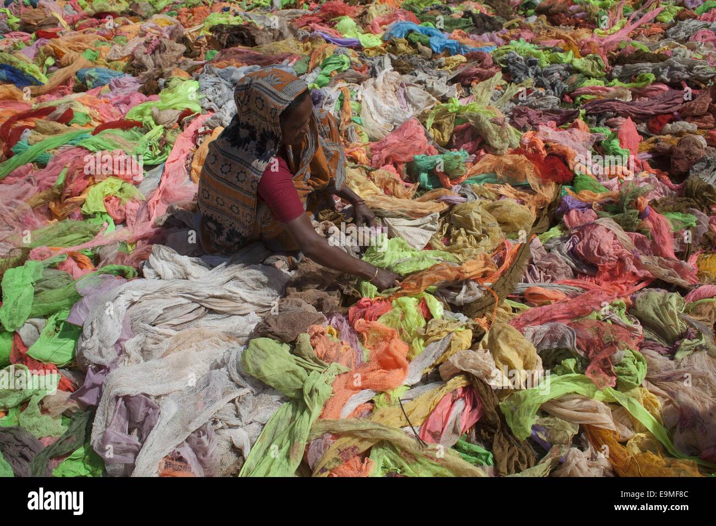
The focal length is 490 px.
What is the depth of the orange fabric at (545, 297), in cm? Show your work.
Endpoints: (523, 296), (567, 296)
Physical span ≈ 28.3 cm
Apparent span = 567 - 523 = 44 px
Depth = focal length * physical span / apparent span = 490 * 28.3 / 44 = 315.2 cm
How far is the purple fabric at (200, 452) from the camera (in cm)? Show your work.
Endpoints: (208, 422), (208, 476)
Physical span ≈ 26.4 cm
Apparent span = 476 - 422 = 54 px
Depth = focal length * physical span / apparent span = 490 * 26.4 / 54 = 239.6 cm
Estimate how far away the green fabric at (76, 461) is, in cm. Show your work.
Endpoints: (52, 470), (103, 470)
Physical span ≈ 25.6 cm
Apparent span = 103 - 52 = 51 px
Depth = focal length * physical span / apparent span = 490 * 25.6 / 51 = 246.0 cm
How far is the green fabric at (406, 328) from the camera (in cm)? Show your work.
Endpoints: (386, 313), (421, 352)
Physical span ≈ 31.7 cm
Apparent span = sqrt((421 - 386)^2 + (352 - 313)^2) = 52 px
Depth = focal length * physical span / apparent span = 490 * 31.7 / 52 = 298.7 cm
